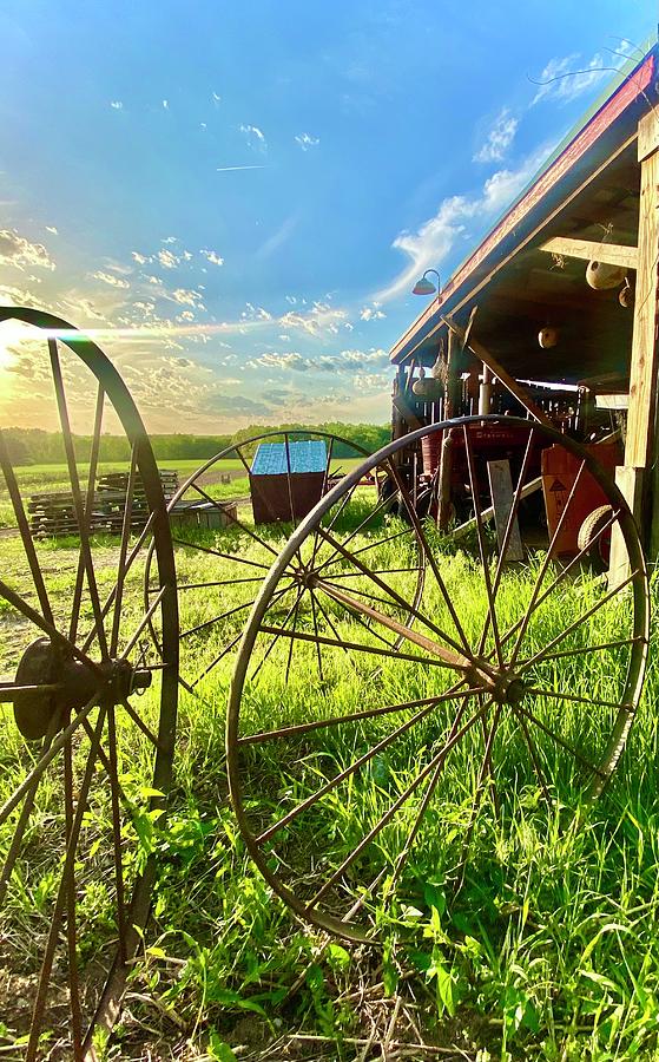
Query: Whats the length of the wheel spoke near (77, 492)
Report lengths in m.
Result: 0.632 meters
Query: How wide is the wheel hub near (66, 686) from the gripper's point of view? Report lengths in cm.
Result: 14.6 centimeters
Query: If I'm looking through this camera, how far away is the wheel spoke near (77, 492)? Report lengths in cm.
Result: 117.2 centimeters
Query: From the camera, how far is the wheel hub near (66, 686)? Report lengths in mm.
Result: 1136 millimeters
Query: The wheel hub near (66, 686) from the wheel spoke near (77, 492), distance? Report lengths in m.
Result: 0.374 meters
